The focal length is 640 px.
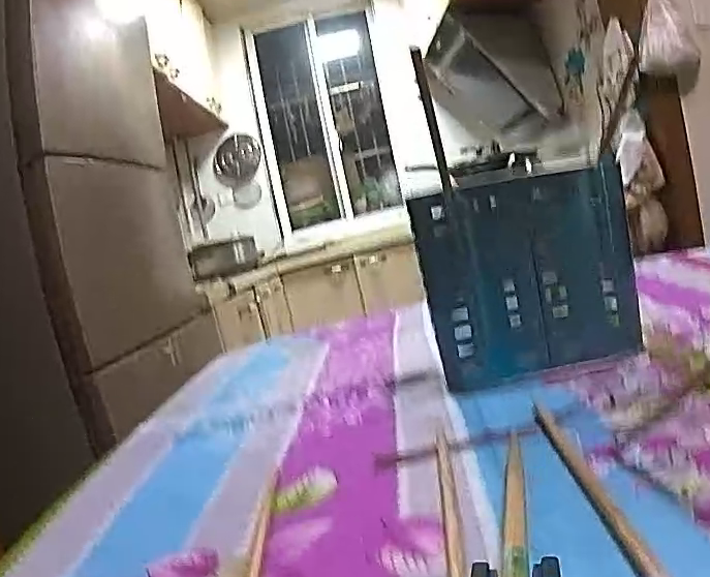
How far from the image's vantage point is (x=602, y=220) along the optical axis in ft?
1.325

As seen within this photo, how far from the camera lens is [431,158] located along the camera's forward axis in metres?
3.764

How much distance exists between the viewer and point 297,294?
10.963ft

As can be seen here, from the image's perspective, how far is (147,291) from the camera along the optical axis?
3.959 feet

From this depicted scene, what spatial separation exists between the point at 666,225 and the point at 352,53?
2.662m

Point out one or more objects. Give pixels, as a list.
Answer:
- chopstick [511, 536]

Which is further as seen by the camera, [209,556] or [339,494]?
[339,494]

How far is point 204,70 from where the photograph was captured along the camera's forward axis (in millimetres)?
3250

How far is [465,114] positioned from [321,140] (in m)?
0.889

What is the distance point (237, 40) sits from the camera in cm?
370.8

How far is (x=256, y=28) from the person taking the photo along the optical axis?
12.183ft

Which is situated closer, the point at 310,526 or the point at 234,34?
the point at 310,526

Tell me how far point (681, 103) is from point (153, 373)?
1454 millimetres

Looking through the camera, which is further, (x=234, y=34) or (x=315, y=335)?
(x=234, y=34)

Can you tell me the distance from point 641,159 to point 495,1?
108.9cm

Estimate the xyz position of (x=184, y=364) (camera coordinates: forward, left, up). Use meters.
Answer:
(1.288, 0.357, -0.144)

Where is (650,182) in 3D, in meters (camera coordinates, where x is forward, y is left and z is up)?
(1.616, -0.794, 0.319)

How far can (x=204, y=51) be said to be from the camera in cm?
332.9
